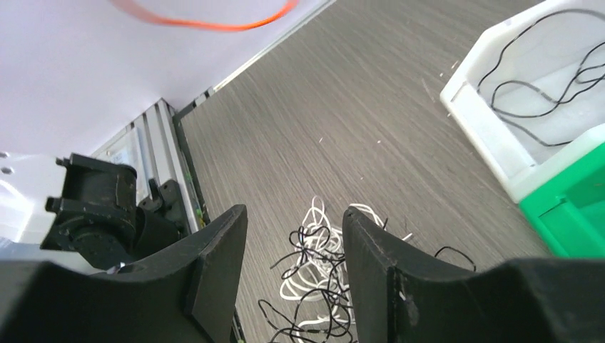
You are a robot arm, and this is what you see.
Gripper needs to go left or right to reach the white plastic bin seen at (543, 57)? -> right
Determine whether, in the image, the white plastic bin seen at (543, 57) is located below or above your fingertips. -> above
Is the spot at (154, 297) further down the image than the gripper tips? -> yes
